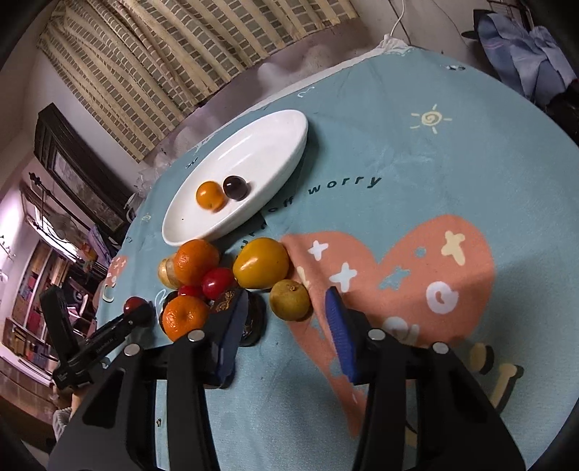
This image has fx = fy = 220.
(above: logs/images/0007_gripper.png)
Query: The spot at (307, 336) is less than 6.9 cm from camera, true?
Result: Nope
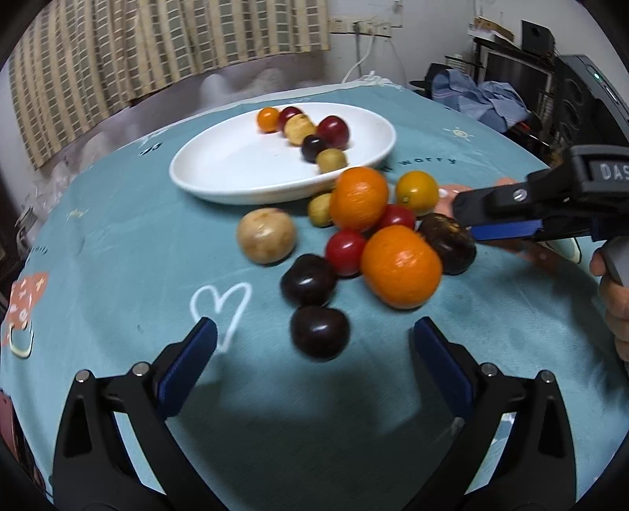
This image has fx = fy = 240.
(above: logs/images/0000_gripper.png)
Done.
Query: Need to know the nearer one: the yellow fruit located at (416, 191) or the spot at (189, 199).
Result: The yellow fruit located at (416, 191)
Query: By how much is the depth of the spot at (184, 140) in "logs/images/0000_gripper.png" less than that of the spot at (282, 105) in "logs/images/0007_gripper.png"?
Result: 7.9 cm
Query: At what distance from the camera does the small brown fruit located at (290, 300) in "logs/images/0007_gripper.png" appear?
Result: 13.2 cm
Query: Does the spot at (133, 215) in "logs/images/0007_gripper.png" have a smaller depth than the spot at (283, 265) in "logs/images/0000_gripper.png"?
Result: Nope
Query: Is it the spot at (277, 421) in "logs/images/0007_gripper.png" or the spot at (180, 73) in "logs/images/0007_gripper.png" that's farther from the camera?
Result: The spot at (180, 73) in "logs/images/0007_gripper.png"
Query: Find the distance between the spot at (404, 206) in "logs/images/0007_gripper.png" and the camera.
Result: 13.8 cm
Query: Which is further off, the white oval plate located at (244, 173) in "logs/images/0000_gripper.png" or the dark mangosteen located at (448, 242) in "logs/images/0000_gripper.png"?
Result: The white oval plate
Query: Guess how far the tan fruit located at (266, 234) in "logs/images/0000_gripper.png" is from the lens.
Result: 14.6 cm
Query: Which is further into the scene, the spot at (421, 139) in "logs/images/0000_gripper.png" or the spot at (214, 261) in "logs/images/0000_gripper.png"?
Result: The spot at (421, 139) in "logs/images/0000_gripper.png"
